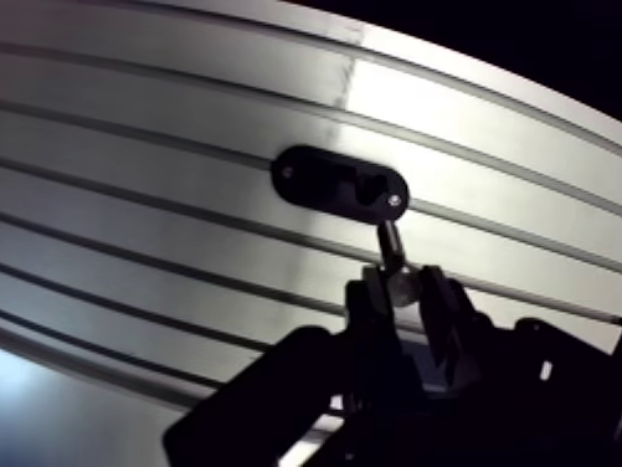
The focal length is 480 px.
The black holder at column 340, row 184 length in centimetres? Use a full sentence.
Physically, the black holder at column 340, row 184 is about 10.6cm in length.
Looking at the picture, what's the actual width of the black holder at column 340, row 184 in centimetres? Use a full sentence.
A grasp on the black holder at column 340, row 184 requires a jaw opening of about 4.5cm.
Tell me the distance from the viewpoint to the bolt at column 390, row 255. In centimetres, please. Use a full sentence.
From the viewpoint of this photo, the bolt at column 390, row 255 is 19.2cm away.
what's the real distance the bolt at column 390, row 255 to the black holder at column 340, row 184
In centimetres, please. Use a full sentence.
Going straight from the bolt at column 390, row 255 to the black holder at column 340, row 184 covers 16.0cm.
